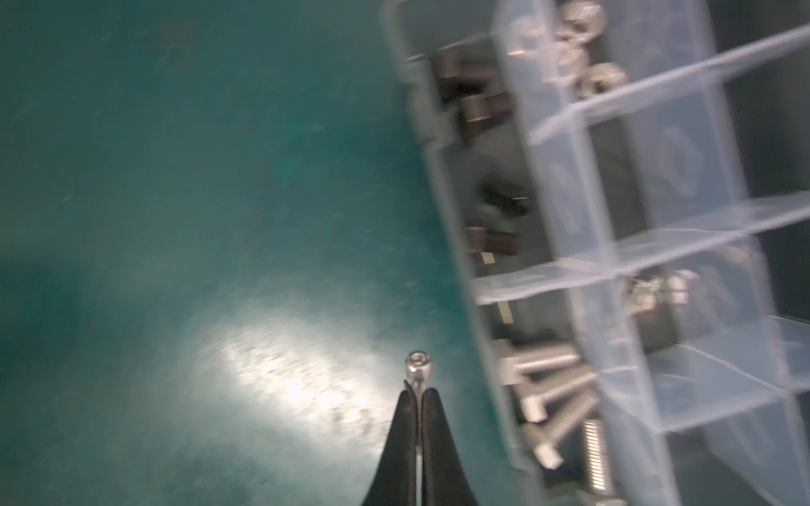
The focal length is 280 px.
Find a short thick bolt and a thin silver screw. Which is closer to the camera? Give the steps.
Short thick bolt: at (546, 357), depth ~ 17.4 cm
Thin silver screw: at (417, 362), depth ~ 9.4 cm
Depths: 9.4 < 17.4
Answer: thin silver screw
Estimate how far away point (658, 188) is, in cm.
18.3
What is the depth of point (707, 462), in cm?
18.5
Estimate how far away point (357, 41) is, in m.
0.184
